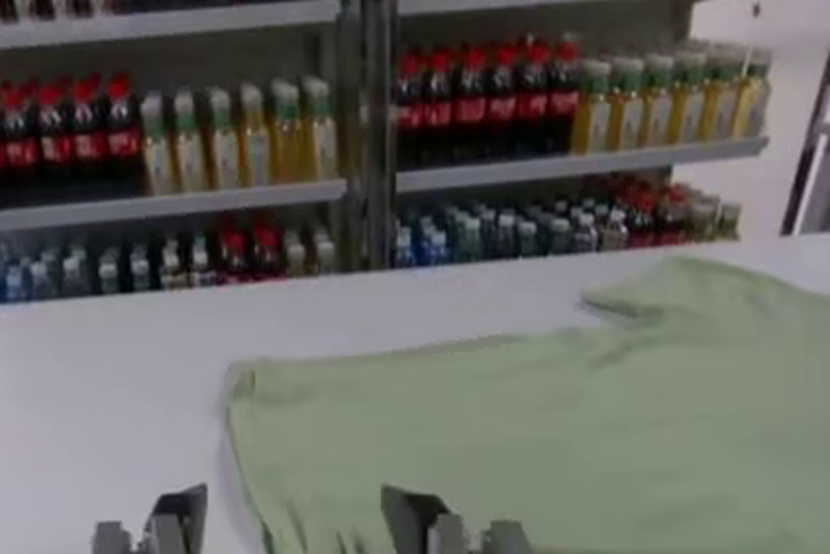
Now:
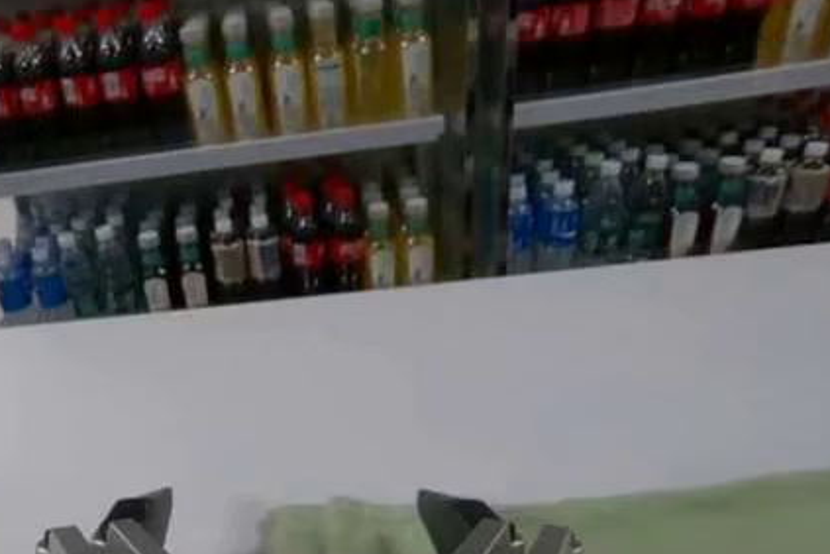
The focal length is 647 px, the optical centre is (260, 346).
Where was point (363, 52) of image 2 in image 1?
[284, 129]
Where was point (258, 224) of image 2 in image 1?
[199, 261]
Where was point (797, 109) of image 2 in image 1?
[608, 186]
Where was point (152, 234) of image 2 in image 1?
[110, 267]
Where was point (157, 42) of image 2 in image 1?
[122, 113]
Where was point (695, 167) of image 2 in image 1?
[534, 226]
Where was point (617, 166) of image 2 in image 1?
[477, 222]
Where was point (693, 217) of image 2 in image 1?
hidden
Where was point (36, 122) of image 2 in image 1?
[19, 172]
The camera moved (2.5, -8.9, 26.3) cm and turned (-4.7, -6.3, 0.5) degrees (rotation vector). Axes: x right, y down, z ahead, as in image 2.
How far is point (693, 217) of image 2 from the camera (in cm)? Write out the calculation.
In image 1: hidden, so can't triangulate
Estimated depth ≈ 117.2 cm
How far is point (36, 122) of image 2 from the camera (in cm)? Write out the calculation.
In image 1: (19, 172)
Lens distortion: small
Without the rotation = (19, 172) rotated by (4.7, 6.3, -0.5) degrees = (90, 123)
Parallax in x = 90 - 36 = 54 px
Pixels from centre = 90 - 260 = -170 px
Depth = (focal length * move right - pixels from centre * move ahead) / parallax = (647 * 2.5 - (-170) * 26.3) / 54 = (1617.5 - (-4471)) / 54 = 6088.5 / 54 = 112.8 cm
